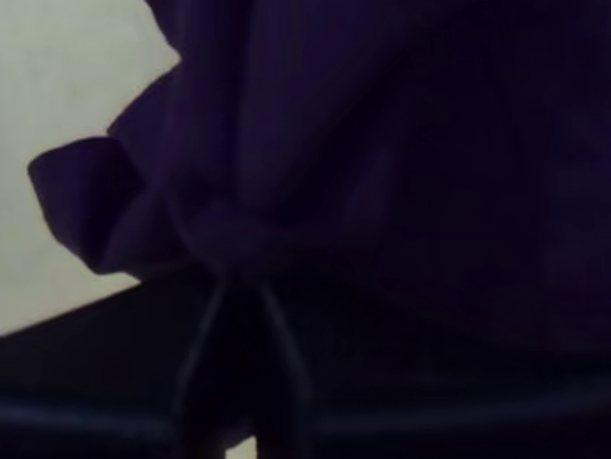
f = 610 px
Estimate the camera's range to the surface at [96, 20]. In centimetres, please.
about 17.3 centimetres
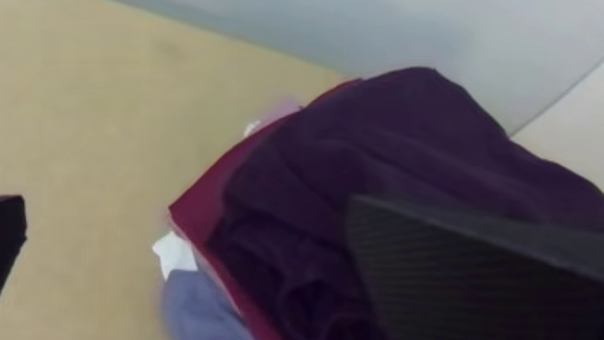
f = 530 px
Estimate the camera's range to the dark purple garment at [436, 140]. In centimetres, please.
about 32.0 centimetres
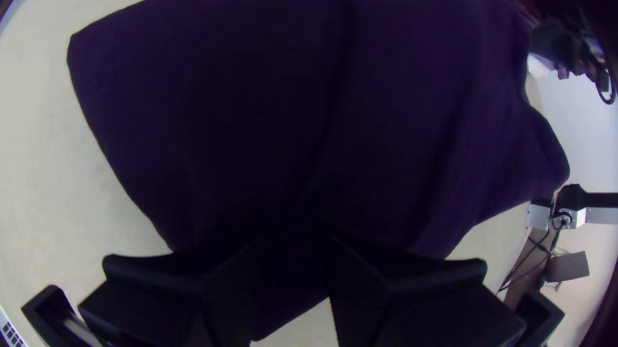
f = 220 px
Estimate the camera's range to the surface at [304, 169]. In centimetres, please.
about 8.9 centimetres
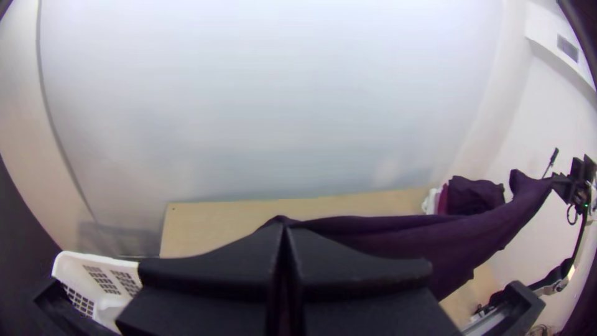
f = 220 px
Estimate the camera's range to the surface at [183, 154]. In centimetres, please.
about 58.2 centimetres
